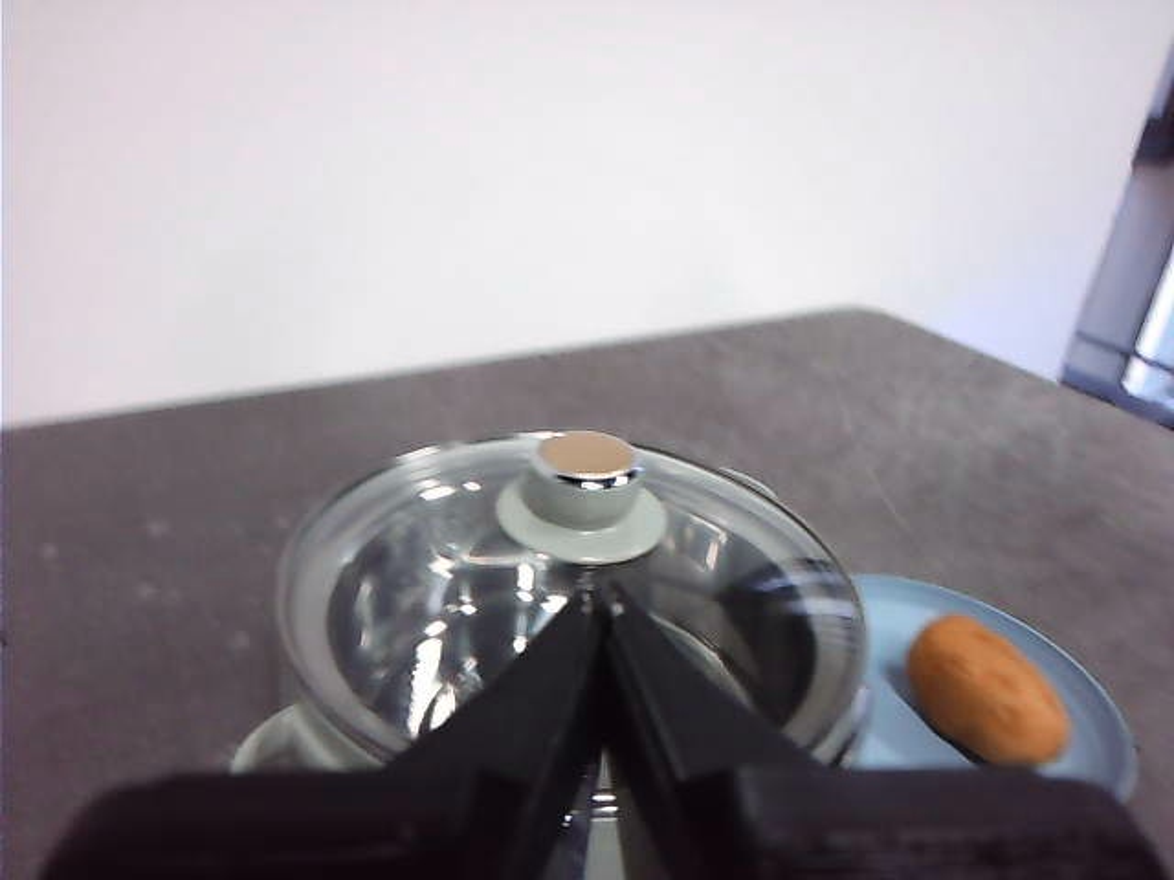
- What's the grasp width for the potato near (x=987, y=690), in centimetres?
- Approx. 6.1 centimetres.
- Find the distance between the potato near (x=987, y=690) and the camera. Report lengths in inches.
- Approx. 17.4 inches.
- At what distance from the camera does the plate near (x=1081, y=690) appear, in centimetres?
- Approx. 49.6 centimetres.
